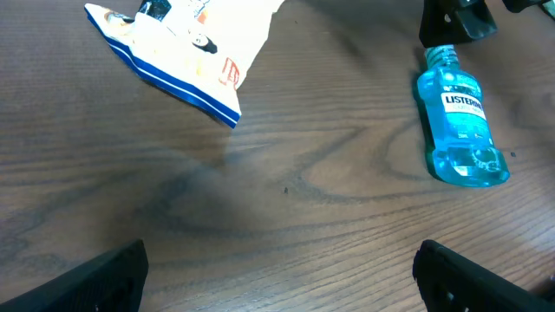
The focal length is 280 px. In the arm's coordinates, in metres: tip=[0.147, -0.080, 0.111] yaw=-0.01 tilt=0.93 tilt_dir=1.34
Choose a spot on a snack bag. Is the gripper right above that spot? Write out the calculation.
Snack bag: pixel (189, 42)
Where the gripper would land: (229, 272)
Offset right in the picture ≈ -0.050 m
Offset up in the picture ≈ 0.153 m
Picture right, in the arm's axes = (cos(yaw), sin(yaw)) = (cos(-0.01), sin(-0.01)) = (1.000, -0.010)
Picture up, in the arm's axes = (-sin(yaw), cos(yaw)) = (0.010, 1.000)
Move = offset right · picture right + offset up · picture up = -0.050 · (1.000, -0.010) + 0.153 · (0.010, 1.000) = (-0.048, 0.153) m
Goal = tip + move = (0.147, -0.080) + (-0.048, 0.153) = (0.099, 0.073) m
Length of the move = √((-0.048)² + 0.153²) = 0.160 m
Lined up (within 0.02 m)? 0.160 ≥ 0.02, so no
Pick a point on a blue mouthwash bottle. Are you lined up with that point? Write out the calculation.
Blue mouthwash bottle: pixel (469, 165)
Where the gripper would land: (229, 272)
Offset right in the picture ≈ 0.217 m
Offset up in the picture ≈ 0.099 m
Picture right, in the arm's axes = (cos(yaw), sin(yaw)) = (cos(-0.01), sin(-0.01)) = (1.000, -0.010)
Picture up, in the arm's axes = (-sin(yaw), cos(yaw)) = (0.010, 1.000)
Move = offset right · picture right + offset up · picture up = 0.217 · (1.000, -0.010) + 0.099 · (0.010, 1.000) = (0.218, 0.097) m
Goal = tip + move = (0.147, -0.080) + (0.218, 0.097) = (0.365, 0.017) m
Length of the move = √(0.218² + 0.097²) = 0.239 m
Lined up (within 0.02 m)? 0.239 ≥ 0.02, so no
